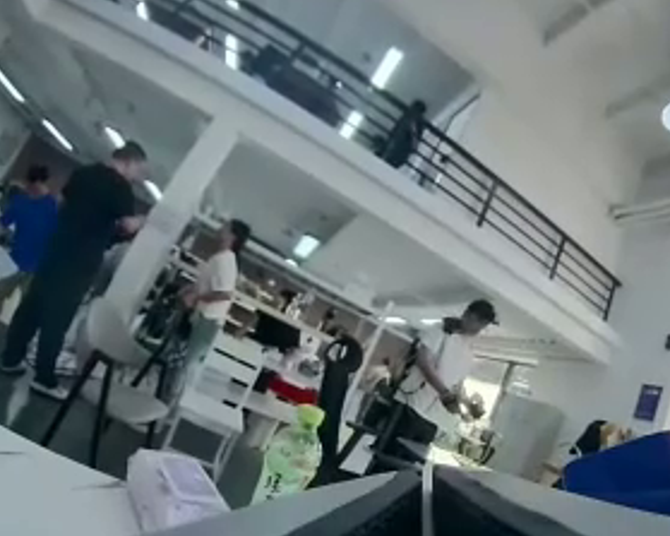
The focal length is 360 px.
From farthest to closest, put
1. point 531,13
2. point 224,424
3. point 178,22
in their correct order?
point 531,13
point 178,22
point 224,424

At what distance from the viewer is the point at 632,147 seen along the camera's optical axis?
4.464 metres

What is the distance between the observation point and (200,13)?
339.7 cm

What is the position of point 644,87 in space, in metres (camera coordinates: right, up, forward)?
(4.139, 2.648, 3.645)

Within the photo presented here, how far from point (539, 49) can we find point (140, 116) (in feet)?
17.625

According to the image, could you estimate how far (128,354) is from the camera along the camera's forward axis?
5.644 ft

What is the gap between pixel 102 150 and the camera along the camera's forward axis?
17.587ft

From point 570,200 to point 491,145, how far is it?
148.1cm

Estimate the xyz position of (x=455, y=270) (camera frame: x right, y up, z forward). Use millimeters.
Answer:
(1232, -18, 3614)

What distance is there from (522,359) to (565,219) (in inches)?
94.25

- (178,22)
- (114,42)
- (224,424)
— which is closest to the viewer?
(224,424)

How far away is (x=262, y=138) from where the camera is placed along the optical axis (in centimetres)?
314.7

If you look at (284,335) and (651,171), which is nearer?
(284,335)

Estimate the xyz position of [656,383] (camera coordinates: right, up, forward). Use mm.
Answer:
(3761, -1371, 3133)

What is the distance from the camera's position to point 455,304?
4838 millimetres

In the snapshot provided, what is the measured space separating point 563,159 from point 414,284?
109.53 inches

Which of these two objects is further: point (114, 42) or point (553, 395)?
point (553, 395)

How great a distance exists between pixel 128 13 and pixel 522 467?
662.1cm

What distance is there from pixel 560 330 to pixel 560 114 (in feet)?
10.026

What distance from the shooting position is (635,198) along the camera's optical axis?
4517mm

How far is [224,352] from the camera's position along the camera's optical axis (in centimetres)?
241.9

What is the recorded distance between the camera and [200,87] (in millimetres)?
3026

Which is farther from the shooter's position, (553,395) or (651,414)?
(553,395)
